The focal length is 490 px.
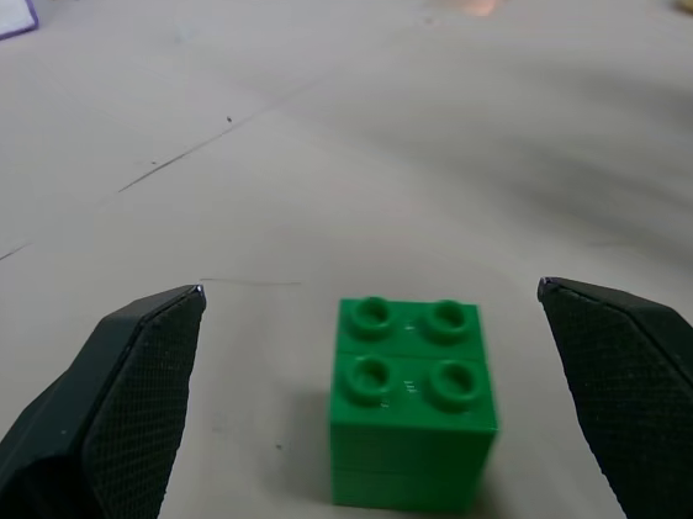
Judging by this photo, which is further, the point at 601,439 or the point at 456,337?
the point at 456,337

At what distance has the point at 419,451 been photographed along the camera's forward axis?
9.4 cm

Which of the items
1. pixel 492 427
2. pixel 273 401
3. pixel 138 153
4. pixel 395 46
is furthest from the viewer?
pixel 395 46

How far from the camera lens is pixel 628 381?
7.3cm

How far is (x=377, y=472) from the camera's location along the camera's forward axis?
10.0cm

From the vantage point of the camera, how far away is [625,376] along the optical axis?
7.4 cm

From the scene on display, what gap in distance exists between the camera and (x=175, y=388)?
3.25 inches

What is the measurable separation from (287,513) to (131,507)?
0.175 ft

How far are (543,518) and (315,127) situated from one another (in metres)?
0.21

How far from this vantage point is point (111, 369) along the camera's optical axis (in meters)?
0.06

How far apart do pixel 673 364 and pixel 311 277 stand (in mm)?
117

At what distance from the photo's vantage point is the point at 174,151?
0.795ft

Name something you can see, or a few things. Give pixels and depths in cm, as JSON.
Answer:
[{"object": "green cube", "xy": [410, 402], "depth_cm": 9.2}]

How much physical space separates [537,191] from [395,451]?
5.75 inches

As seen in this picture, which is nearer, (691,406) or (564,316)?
(691,406)

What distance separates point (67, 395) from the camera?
0.195 ft

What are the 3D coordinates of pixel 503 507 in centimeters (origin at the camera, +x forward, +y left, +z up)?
(10.6, -3.5, -5.5)

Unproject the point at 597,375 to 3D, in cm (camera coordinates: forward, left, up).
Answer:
(8.2, -4.2, -2.0)
